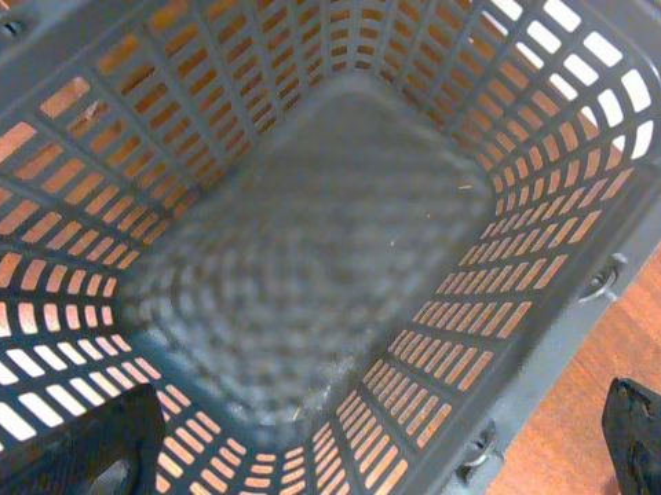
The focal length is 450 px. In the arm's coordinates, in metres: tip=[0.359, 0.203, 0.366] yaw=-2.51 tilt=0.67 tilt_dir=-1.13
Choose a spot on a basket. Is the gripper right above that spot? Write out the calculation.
Basket: pixel (566, 151)
Where the gripper would land: (332, 351)
Offset right in the image ≈ 0.177 m
Offset up in the image ≈ 0.163 m
Image right, in the arm's axes = (cos(yaw), sin(yaw)) = (cos(-2.51), sin(-2.51)) = (-0.807, -0.590)
Image up, in the arm's axes = (-sin(yaw), cos(yaw)) = (0.590, -0.807)
Move = offset right × image right + offset up × image up = 0.177 × (-0.807, -0.590) + 0.163 × (0.590, -0.807) = (-0.047, -0.236) m
Target = tip + move = (0.359, 0.203) + (-0.047, -0.236) = (0.312, -0.033) m
Distance to move = √((-0.047)² + (-0.236)²) = 0.241 m
Lined up (within 0.02 m)? 0.241 ≥ 0.02, so no
